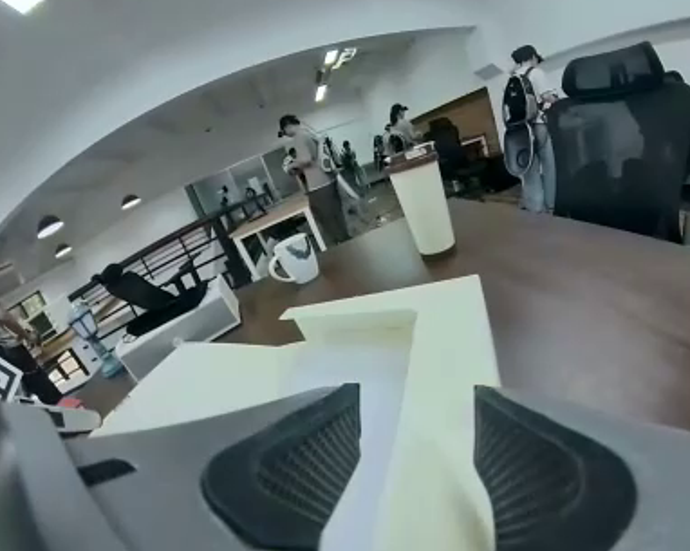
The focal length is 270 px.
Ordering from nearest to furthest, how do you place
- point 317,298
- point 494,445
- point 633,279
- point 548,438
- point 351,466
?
1. point 548,438
2. point 494,445
3. point 351,466
4. point 633,279
5. point 317,298

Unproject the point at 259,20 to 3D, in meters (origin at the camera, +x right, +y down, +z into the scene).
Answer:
(-0.961, -2.344, 1.993)

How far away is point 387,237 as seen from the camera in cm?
64.5

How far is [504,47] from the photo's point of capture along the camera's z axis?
2.032 metres

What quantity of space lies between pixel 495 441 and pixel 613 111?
3.334ft

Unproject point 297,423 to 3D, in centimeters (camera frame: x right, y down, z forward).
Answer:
(-1.7, 4.8, 8.5)

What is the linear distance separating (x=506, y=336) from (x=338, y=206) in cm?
301.5

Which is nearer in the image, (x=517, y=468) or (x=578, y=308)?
(x=517, y=468)

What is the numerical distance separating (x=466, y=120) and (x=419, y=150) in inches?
154.25

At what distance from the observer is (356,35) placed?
2118 mm

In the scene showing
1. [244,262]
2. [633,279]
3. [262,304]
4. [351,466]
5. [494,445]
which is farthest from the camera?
[244,262]

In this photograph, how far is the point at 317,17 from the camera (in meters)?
2.028

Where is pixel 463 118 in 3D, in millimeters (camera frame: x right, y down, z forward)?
(1652, -2328, 3333)

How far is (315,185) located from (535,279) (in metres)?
2.954

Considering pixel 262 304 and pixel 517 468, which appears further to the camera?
pixel 262 304

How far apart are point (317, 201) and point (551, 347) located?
2.991 m

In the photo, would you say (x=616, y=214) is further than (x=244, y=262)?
No

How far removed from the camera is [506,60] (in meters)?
2.102

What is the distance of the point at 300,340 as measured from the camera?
15.69 inches

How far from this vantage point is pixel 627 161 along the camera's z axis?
48.4 centimetres

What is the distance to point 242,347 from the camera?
42.8 cm

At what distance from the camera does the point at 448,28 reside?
2.139 metres

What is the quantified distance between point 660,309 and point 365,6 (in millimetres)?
3309
